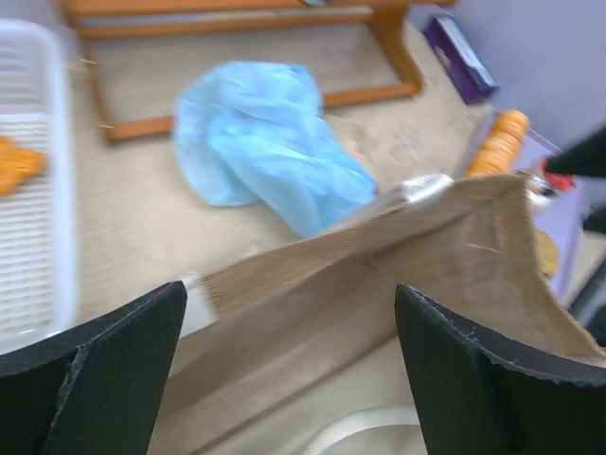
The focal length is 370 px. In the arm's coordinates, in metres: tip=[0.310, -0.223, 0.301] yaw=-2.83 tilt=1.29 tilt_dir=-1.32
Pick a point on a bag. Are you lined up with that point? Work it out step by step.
Bag: pixel (304, 308)
Where the gripper would land if lowered straight down: (241, 363)
Error right in the picture ≈ 0.070 m
Error up in the picture ≈ 0.065 m
Picture right, in the arm's axes = (cos(yaw), sin(yaw)) = (cos(-2.83), sin(-2.83)) = (-0.952, -0.307)
Picture up, in the arm's axes = (-sin(yaw), cos(yaw)) = (0.307, -0.952)
Move = error right × picture right + error up × picture up = 0.070 × (-0.952, -0.307) + 0.065 × (0.307, -0.952) = (-0.047, -0.083) m
Target = tip + move = (0.310, -0.223) + (-0.047, -0.083) = (0.263, -0.306) m
Distance to move = √((-0.047)² + (-0.083)²) = 0.095 m
Lined up (within 0.02 m)? 0.095 ≥ 0.02, so no
